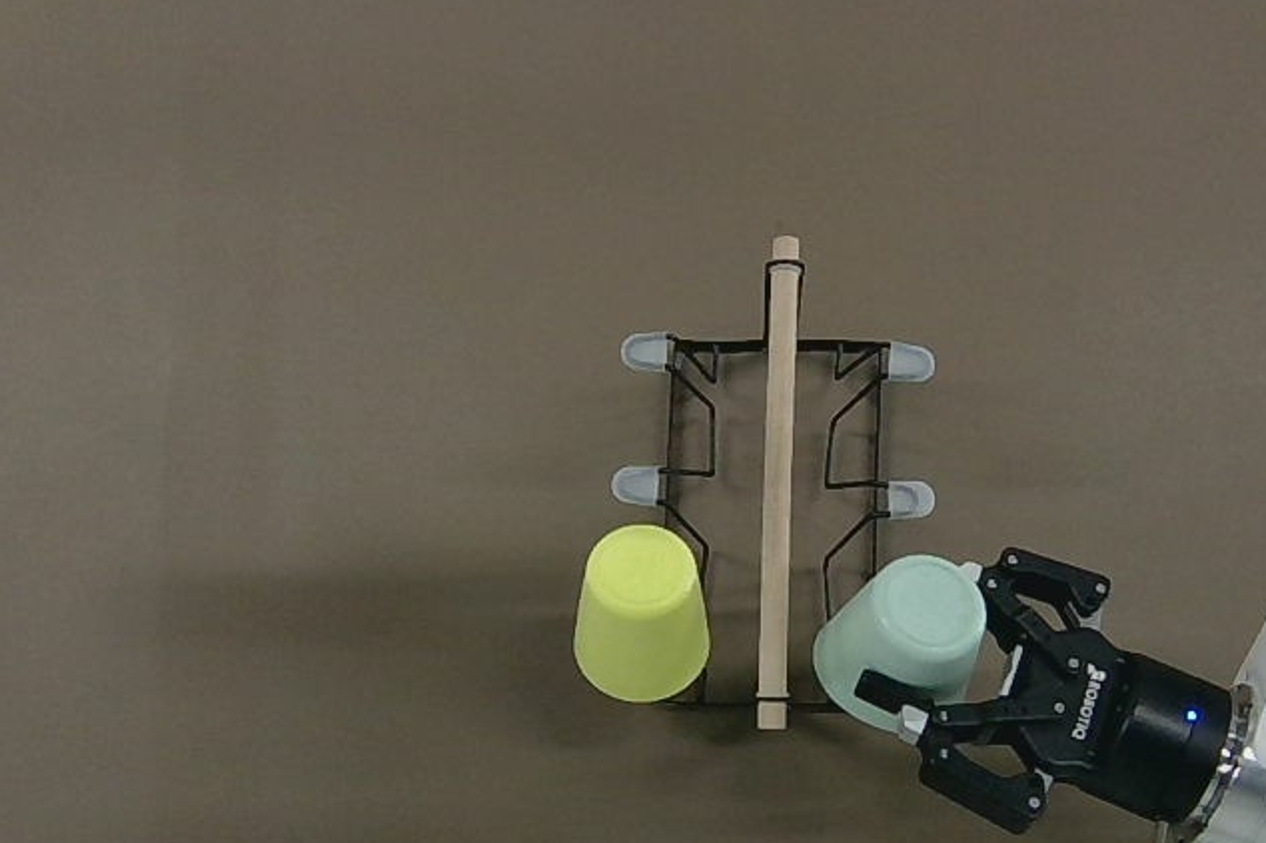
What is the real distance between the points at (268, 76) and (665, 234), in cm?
27.9
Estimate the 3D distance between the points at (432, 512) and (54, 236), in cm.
30.6
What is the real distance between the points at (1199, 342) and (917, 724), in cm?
36.1
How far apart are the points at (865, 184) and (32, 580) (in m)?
0.578
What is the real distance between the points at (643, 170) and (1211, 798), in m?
0.516
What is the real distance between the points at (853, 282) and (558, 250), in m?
0.191
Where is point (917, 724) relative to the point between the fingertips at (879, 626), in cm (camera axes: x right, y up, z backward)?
1.6, -4.5, 3.1
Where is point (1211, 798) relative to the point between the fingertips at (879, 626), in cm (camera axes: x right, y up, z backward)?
15.5, -7.9, 4.2
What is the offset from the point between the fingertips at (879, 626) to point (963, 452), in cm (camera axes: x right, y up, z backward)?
6.7, 9.7, -16.5
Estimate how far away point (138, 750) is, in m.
0.839
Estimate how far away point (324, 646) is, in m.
0.848
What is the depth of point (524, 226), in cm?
88.1
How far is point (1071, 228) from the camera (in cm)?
87.9
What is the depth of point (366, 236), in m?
0.880
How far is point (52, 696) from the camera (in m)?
0.842
